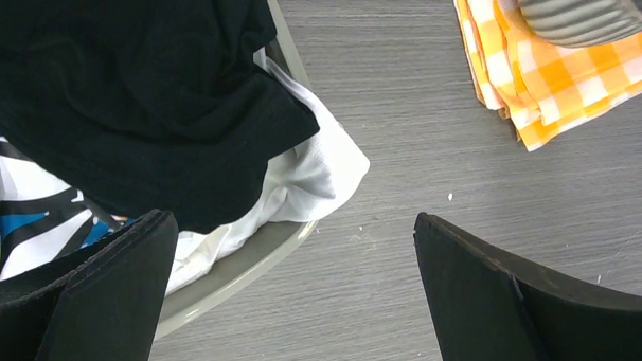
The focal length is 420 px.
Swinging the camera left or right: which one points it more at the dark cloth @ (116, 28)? left
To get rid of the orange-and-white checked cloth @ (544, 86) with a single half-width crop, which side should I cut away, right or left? right
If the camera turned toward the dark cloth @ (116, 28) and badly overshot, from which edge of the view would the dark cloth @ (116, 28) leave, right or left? right
